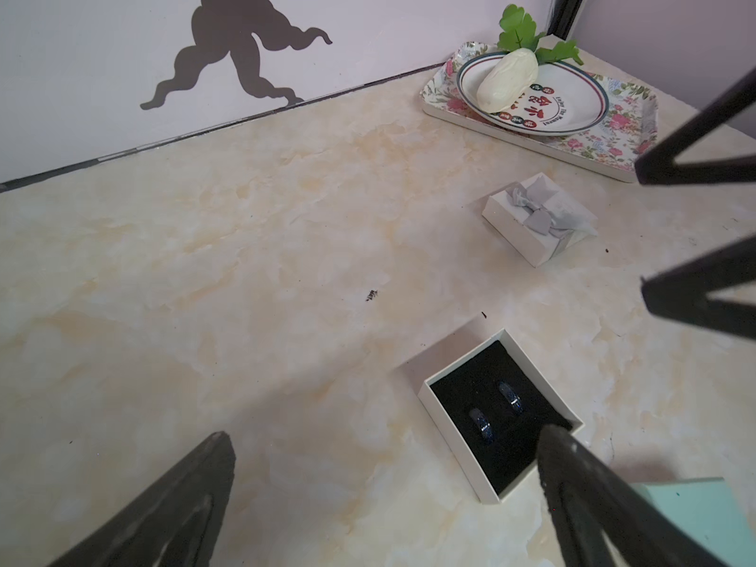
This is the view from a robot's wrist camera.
What's the camera depth reading for the open box near [498, 416], in centimeters? Answer: Approximately 20.3 cm.
alignment move for the white radish near [509, 81], in centimeters? Answer: Just 15.9 cm right and 10.7 cm up.
Left or right of the gripper: the open box near [498, 416]? Answer: The answer is right.
How far does the camera sit from the white radish near [509, 81], in centimeters? Answer: Somewhere near 39.7 cm.
